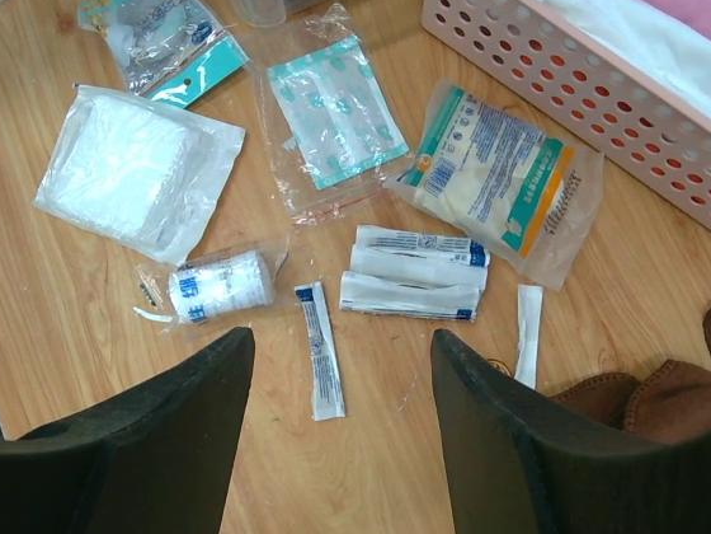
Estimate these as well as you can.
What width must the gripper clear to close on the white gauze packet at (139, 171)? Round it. 10 centimeters wide.
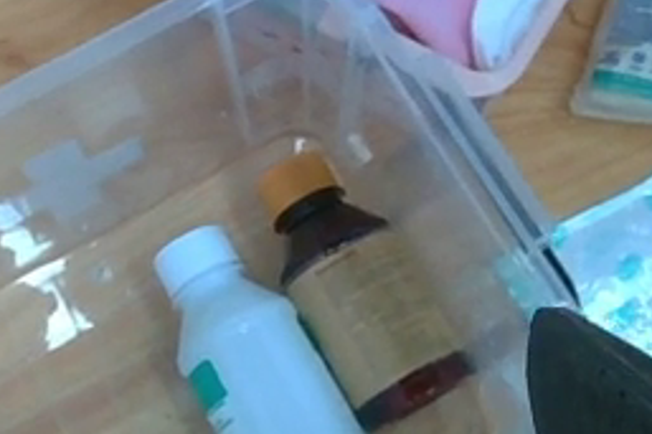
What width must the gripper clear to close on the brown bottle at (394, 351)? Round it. 4 centimeters wide.
